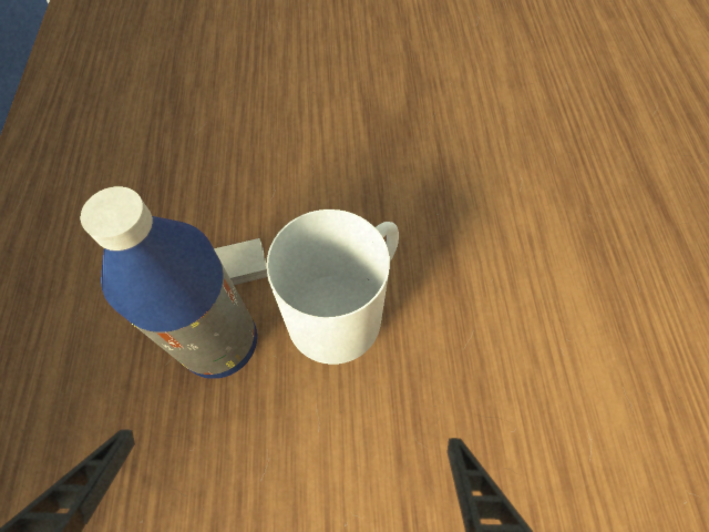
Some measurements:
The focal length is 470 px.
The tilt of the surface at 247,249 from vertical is 90°.
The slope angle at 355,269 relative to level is 90°.
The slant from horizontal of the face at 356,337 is 90°.
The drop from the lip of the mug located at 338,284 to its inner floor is 11 cm.
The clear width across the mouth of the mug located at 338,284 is 8 cm.
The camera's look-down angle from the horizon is 63°.
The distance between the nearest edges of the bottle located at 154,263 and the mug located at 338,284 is 3 cm.
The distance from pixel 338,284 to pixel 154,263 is 21 cm.
